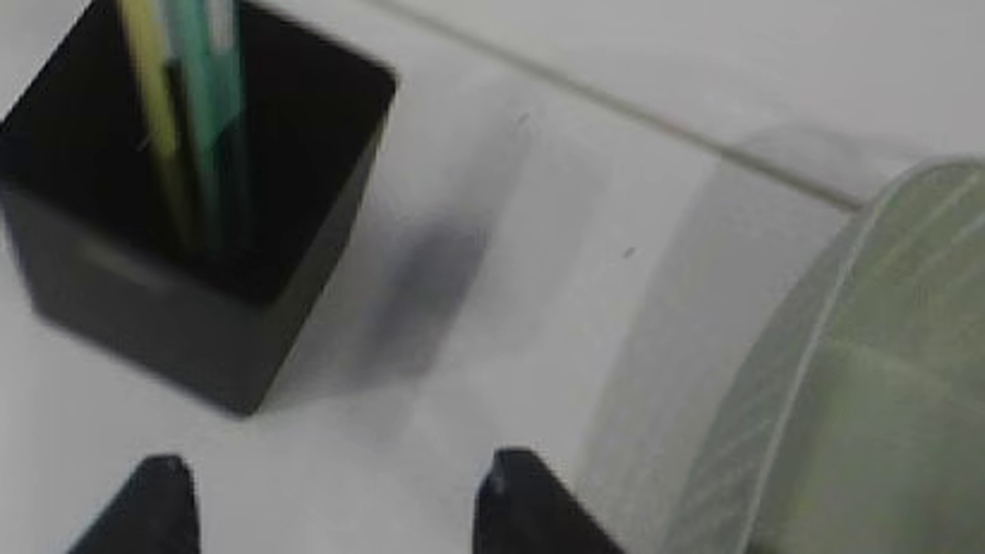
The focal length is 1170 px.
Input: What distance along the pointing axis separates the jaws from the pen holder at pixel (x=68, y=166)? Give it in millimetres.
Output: 185 mm forward.
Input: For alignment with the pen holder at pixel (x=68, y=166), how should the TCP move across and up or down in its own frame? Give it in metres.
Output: You'd move 0.064 m left and 0.034 m down.
